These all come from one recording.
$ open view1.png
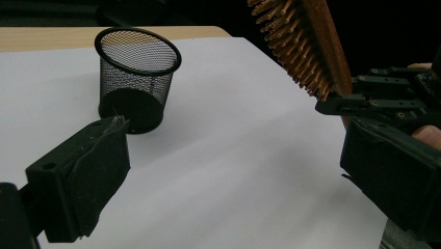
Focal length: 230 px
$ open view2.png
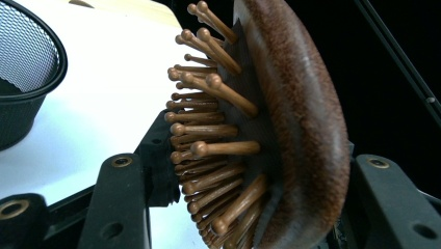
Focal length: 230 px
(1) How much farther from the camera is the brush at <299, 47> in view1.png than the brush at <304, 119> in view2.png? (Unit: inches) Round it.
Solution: 4 inches
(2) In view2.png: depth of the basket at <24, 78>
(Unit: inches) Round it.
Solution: Approx. 8 inches
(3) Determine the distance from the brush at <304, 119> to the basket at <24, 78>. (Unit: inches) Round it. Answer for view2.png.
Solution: Approx. 10 inches
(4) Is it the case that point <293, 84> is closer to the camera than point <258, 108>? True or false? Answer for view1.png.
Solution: False
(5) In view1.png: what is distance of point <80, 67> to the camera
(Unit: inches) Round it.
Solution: Approx. 13 inches
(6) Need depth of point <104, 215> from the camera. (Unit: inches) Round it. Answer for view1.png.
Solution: Approx. 8 inches
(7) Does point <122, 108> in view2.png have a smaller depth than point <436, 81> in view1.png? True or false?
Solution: False
